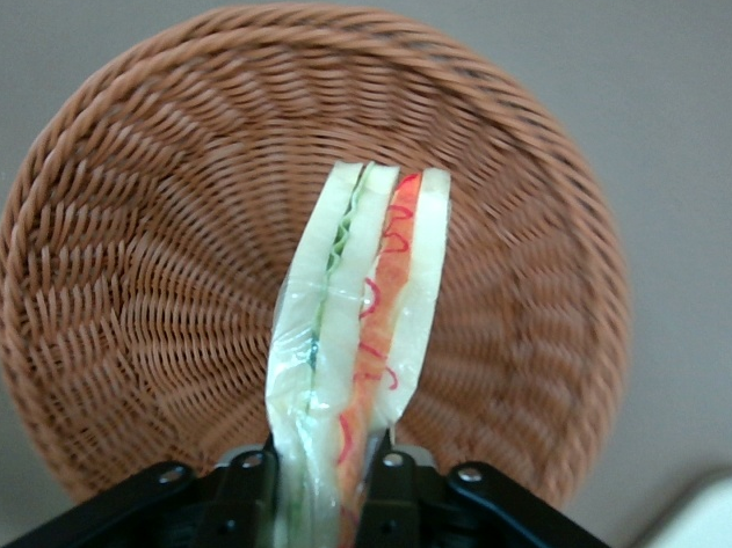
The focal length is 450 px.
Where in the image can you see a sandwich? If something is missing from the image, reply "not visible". column 357, row 345
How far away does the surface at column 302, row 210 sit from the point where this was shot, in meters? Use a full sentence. The surface at column 302, row 210 appears at a camera distance of 0.237 m.
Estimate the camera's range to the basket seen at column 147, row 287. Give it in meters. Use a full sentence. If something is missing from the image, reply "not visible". The distance between the lens and the basket seen at column 147, row 287 is 0.246 m.
